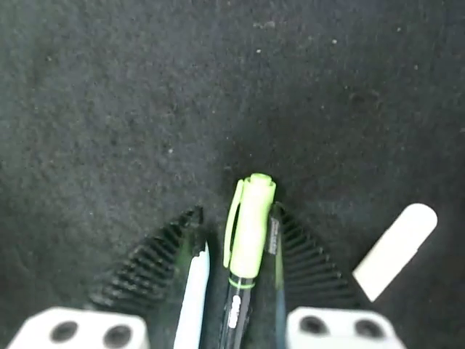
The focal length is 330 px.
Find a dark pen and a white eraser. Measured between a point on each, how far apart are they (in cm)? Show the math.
Dark pen: pixel (234, 313), depth: about 13.2 cm
White eraser: pixel (396, 251), depth: about 13.0 cm
Difference in the image plane: about 6.9 cm
Depth difference = 13.2 - 13.0 = 0.2 cm
Distance = sqrt(difference in the image plane^2 + depth difference^2) = sqrt(6.9^2 + 0.2^2) = 6.9 cm
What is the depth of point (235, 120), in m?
0.124
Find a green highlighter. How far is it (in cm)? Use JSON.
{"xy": [250, 225], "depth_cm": 12.6}
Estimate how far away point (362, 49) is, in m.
0.112
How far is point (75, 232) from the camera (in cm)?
14.6
